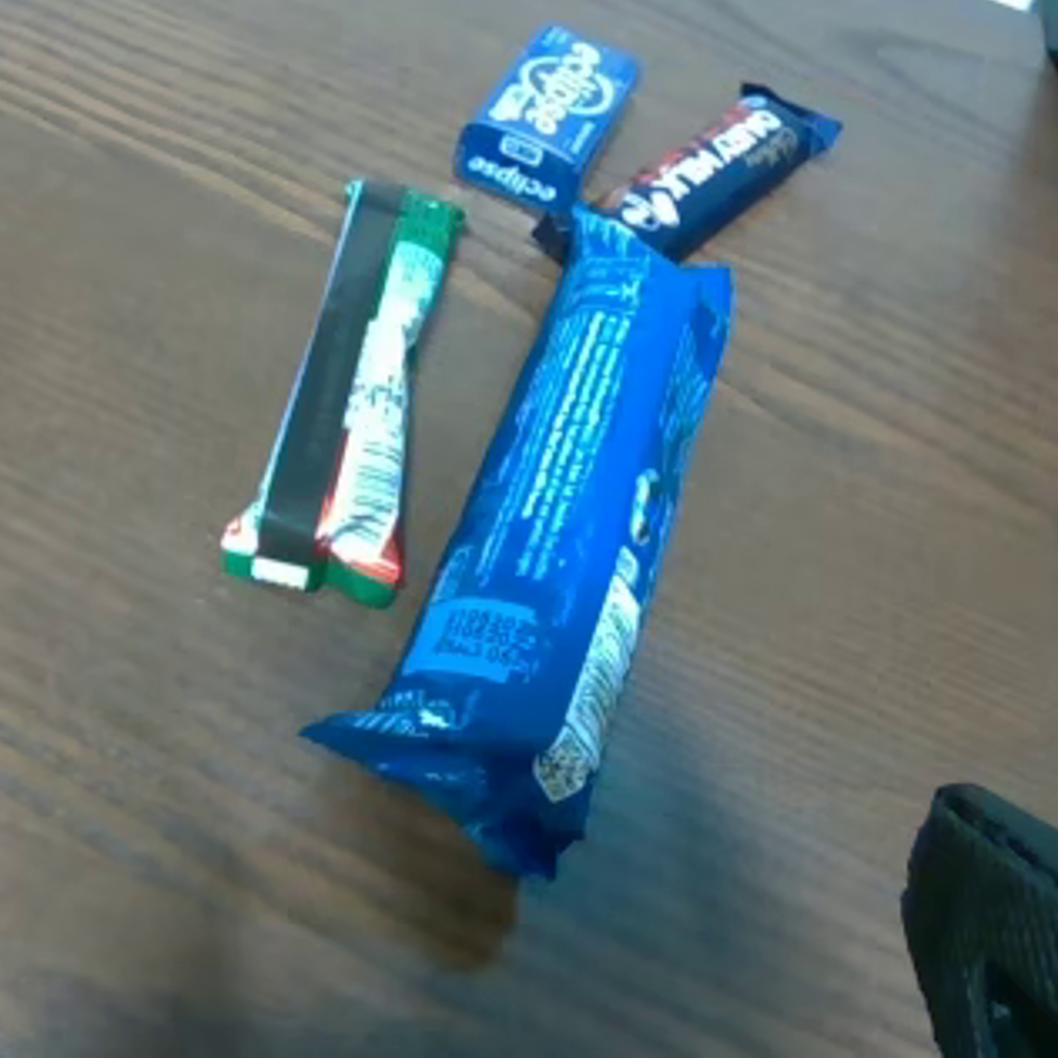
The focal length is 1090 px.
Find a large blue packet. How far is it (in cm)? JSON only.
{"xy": [547, 540], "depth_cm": 21.1}
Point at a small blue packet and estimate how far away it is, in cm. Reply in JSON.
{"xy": [537, 115], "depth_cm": 34.1}
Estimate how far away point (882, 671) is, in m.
0.27
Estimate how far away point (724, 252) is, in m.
0.36
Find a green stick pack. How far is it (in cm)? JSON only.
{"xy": [356, 390], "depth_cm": 25.8}
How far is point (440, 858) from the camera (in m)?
0.21
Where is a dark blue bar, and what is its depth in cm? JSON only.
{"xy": [714, 172], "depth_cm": 34.8}
